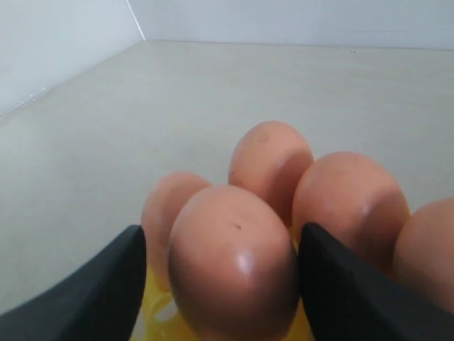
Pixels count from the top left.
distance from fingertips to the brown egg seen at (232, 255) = 2.1 centimeters.
